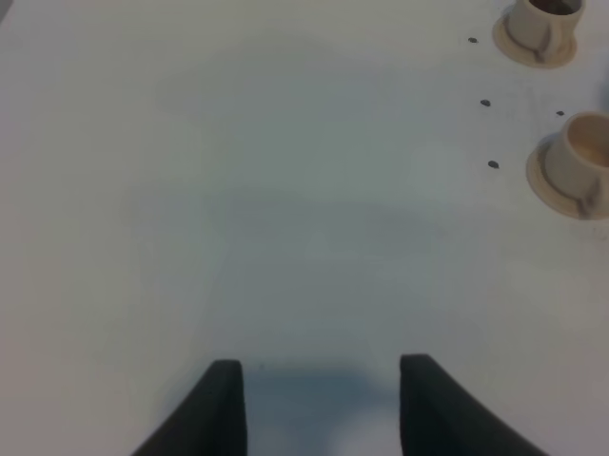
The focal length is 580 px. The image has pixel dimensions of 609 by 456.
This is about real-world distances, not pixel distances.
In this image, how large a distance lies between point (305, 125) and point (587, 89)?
236mm

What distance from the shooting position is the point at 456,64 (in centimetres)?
48.0

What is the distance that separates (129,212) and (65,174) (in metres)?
0.055

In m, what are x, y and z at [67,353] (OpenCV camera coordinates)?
(-0.131, 0.066, 0.314)

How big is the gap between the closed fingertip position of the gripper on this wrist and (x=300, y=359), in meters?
0.203

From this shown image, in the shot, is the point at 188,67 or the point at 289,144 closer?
the point at 289,144

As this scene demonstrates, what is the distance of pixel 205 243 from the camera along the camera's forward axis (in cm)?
36.2

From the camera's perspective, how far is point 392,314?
343 mm

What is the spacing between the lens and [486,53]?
1.606 ft

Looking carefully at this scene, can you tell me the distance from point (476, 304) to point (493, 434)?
0.276 m

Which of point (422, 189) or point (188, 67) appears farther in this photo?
point (188, 67)

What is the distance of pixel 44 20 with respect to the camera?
1.547 feet

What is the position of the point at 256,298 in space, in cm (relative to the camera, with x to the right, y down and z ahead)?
(-3.2, 4.0, 34.2)

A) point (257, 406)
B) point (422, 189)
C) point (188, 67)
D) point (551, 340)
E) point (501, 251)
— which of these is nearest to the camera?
point (257, 406)

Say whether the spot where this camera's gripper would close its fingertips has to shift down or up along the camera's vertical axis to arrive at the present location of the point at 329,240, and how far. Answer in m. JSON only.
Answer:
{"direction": "up", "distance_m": 0.024}

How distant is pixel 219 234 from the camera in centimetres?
36.7

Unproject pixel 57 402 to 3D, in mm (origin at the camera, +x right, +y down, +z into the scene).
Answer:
(-129, 88, 299)

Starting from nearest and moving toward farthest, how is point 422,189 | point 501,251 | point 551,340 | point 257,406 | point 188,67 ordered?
point 257,406 → point 551,340 → point 501,251 → point 422,189 → point 188,67

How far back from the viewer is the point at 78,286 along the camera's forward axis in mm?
338

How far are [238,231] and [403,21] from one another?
0.263 metres

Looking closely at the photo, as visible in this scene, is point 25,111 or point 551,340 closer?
point 551,340

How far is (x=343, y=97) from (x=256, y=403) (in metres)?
0.247

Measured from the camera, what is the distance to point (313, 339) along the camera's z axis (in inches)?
13.00

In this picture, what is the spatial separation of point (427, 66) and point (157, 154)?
0.757ft

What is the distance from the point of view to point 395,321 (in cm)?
34.1

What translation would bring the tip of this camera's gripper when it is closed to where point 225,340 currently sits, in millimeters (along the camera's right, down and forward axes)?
(-51, 31, 202)

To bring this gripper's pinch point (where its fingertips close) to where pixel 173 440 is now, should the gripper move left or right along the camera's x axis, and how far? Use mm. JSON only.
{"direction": "left", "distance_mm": 24}
